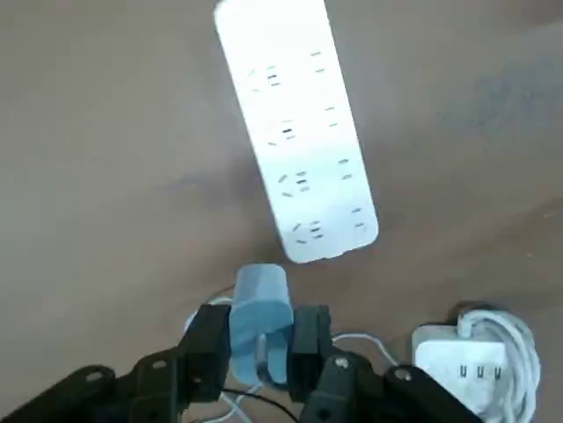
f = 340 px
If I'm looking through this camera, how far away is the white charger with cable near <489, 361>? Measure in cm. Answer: Depth: 29.8 cm.
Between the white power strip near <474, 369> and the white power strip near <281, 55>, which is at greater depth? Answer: The white power strip near <474, 369>, it's more distant.
